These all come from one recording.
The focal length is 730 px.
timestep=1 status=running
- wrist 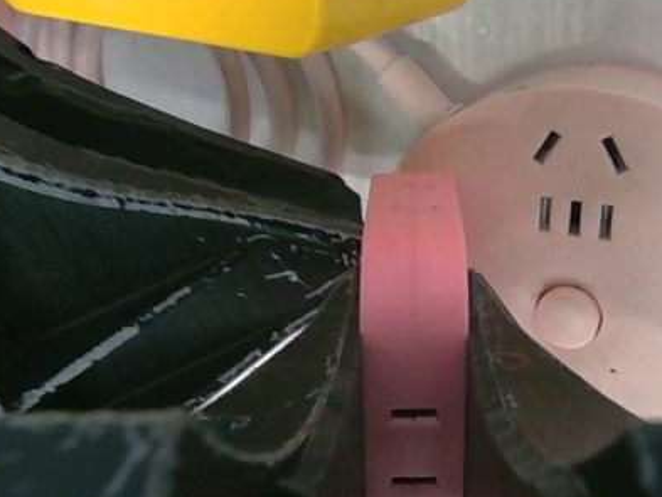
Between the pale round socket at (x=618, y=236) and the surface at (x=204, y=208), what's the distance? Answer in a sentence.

It comes to 3.3 inches.

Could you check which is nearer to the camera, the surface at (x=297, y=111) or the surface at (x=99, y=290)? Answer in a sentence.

That's the surface at (x=99, y=290).

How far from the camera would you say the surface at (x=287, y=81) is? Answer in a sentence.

The camera is 7.9 inches from the surface at (x=287, y=81).

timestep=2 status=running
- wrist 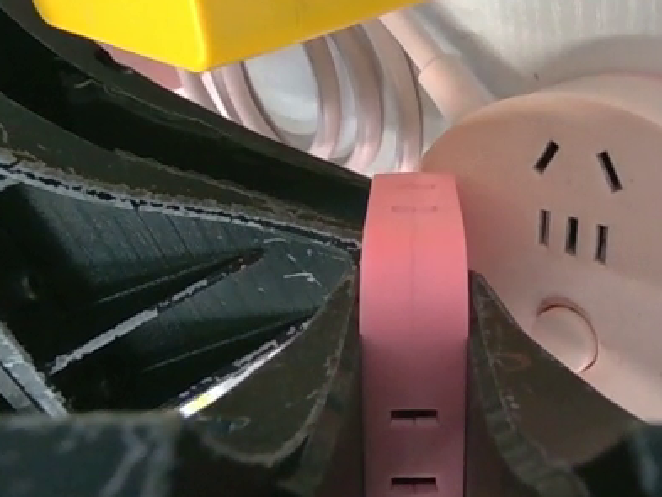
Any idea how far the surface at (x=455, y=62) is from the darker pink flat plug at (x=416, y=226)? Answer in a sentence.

It's about 2.9 inches.

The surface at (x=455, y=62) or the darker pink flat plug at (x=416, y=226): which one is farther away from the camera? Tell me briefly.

the surface at (x=455, y=62)

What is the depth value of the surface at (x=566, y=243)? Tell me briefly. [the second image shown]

Maybe 5.5 inches.

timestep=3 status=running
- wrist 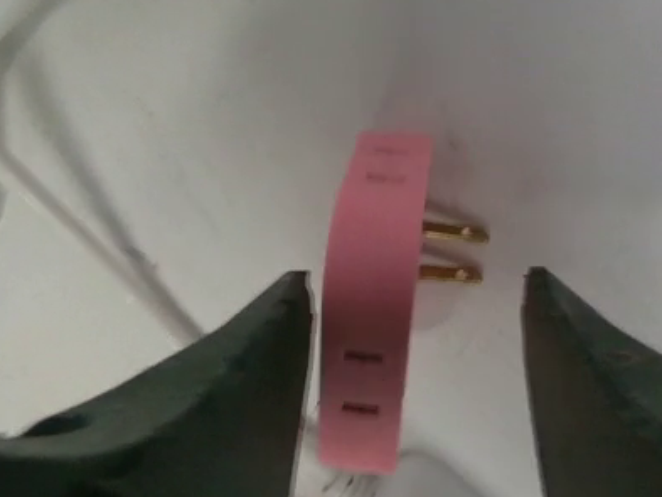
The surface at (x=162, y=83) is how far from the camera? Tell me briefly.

7.9 inches, roughly.

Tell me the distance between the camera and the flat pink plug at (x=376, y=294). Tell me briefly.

5.1 inches or so.

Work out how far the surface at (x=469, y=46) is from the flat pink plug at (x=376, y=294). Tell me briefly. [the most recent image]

2.7 inches or so.

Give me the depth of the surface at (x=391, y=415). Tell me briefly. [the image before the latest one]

Depth: 4.5 inches.

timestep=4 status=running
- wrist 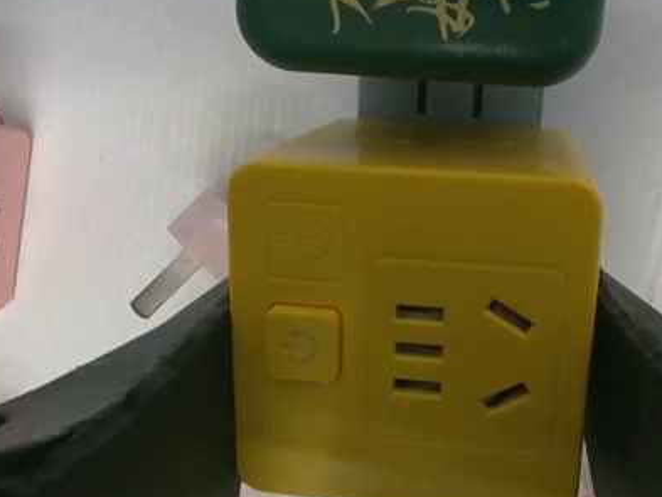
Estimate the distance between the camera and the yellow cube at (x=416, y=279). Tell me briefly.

4.2 inches, roughly.

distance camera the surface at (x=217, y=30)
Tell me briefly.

Approximately 8.2 inches.

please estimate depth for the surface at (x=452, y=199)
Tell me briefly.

4.1 inches from the camera.

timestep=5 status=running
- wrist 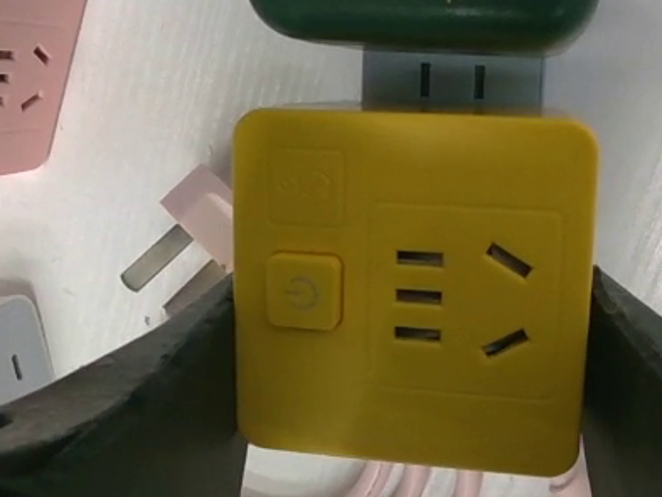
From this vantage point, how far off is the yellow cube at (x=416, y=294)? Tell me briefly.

4.4 inches, roughly.

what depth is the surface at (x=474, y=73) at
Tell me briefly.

4.5 inches or so.

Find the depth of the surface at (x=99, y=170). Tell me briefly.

Estimated at 9.0 inches.

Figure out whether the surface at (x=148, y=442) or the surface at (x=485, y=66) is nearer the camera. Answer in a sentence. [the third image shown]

I'd say the surface at (x=148, y=442).

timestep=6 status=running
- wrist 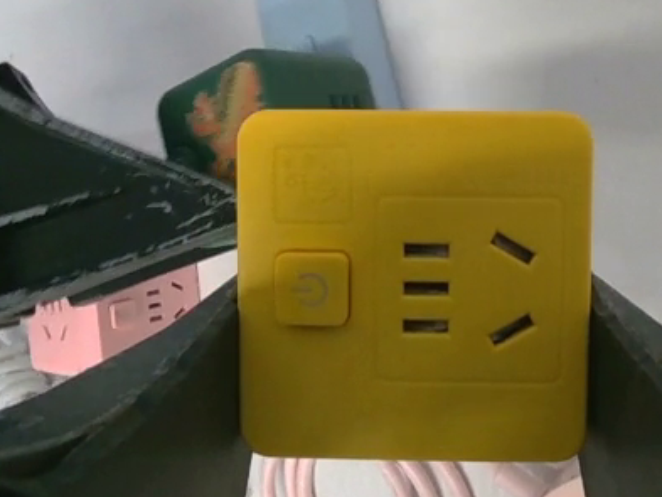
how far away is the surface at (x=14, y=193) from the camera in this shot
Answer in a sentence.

The camera is 8.8 inches from the surface at (x=14, y=193).

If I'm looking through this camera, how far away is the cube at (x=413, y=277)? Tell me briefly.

Around 4.6 inches.

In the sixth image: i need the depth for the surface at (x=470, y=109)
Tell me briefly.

Roughly 11.1 inches.

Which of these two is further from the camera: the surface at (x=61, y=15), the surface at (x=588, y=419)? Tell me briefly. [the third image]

Probably the surface at (x=61, y=15).

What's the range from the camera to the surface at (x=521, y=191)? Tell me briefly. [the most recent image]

4.4 inches or so.

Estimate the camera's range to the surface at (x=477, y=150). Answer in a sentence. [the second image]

I'd estimate 5.9 inches.

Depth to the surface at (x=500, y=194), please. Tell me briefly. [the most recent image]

About 4.4 inches from the camera.

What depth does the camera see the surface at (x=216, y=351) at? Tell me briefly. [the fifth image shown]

Maybe 4.6 inches.

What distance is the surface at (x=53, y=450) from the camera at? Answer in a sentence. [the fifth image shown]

I'd say 2.8 inches.

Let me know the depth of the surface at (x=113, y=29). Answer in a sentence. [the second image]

It's about 4.5 inches away.

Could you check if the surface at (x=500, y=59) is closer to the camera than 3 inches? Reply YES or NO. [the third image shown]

NO.

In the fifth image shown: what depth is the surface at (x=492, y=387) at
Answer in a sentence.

It's 4.4 inches away.

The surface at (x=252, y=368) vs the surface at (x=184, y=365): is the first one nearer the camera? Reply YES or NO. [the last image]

NO.

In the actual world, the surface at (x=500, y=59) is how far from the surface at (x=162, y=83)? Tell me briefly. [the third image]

Roughly 3.6 inches in a straight line.

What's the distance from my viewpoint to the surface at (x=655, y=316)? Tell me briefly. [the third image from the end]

Close to 4.4 inches.

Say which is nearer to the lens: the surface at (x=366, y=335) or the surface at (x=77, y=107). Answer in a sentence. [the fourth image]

The surface at (x=366, y=335) is closest.

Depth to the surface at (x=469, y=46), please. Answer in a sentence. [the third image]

The depth is 6.4 inches.

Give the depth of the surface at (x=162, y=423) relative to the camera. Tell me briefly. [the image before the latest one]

Looks like 3.7 inches.

